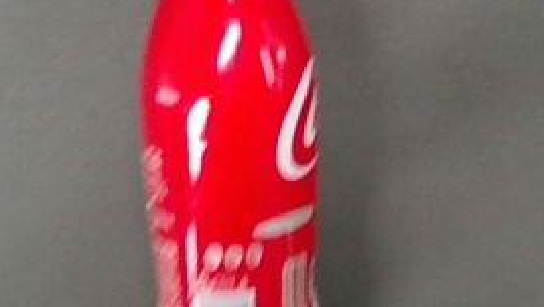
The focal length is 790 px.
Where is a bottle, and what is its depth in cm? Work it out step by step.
Location: (230, 94)
Edges: (143, 130), (313, 125)
Size in the image = sqrt((313 - 143)^2 + (130 - 125)^2) = 170 px
True size ≈ 4.5 cm
Distance = focal length * true size / size in the image = 790 * 4.5 / 170 = 20.9 cm
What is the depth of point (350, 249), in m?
0.267
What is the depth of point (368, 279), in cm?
26.9
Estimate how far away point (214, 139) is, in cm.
19.8
